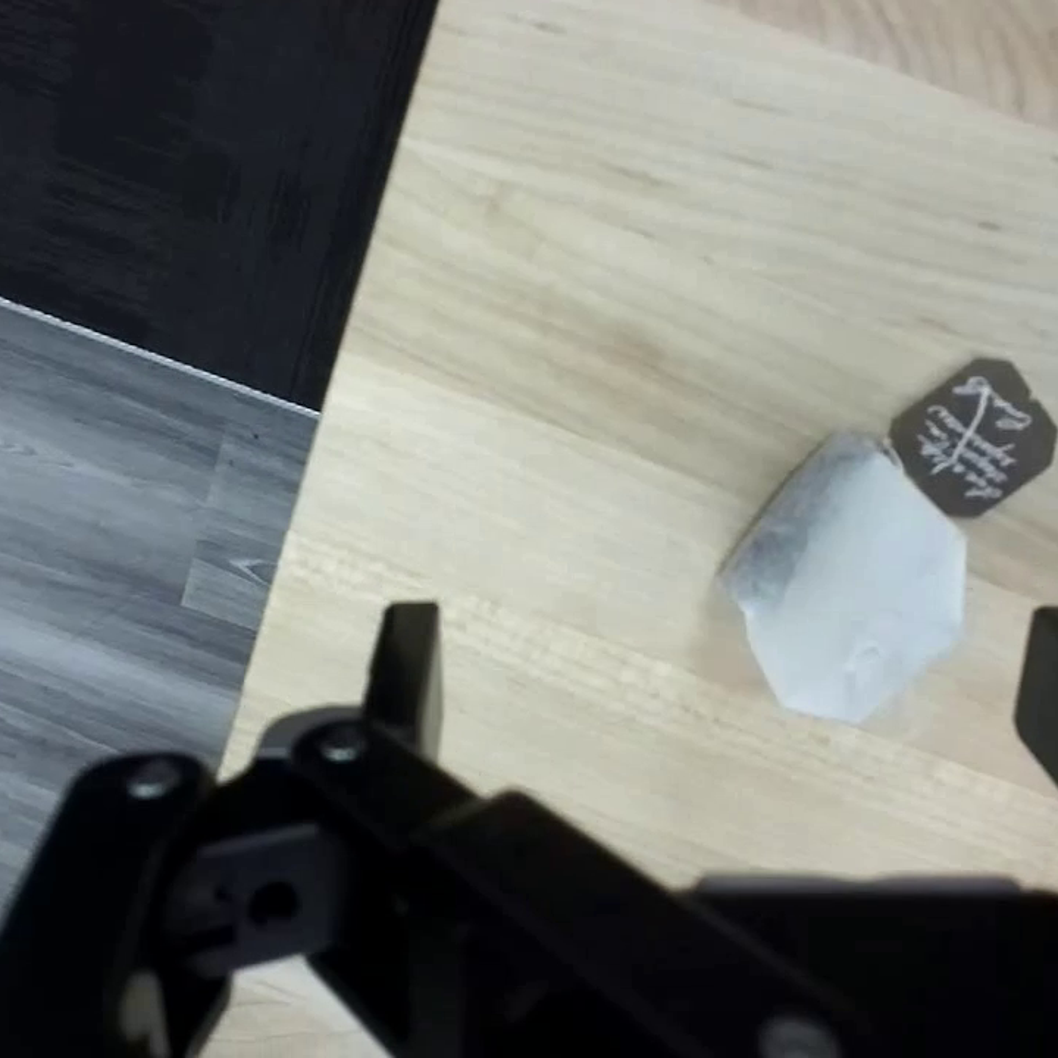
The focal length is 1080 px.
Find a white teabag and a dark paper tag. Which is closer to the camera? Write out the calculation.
White teabag: at (842, 570), depth ≈ 19.1 cm
Dark paper tag: at (973, 438), depth ≈ 21.6 cm
Depths: 19.1 < 21.6
Answer: white teabag
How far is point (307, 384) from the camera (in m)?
1.107
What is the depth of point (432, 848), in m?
0.090
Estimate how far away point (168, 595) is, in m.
1.206
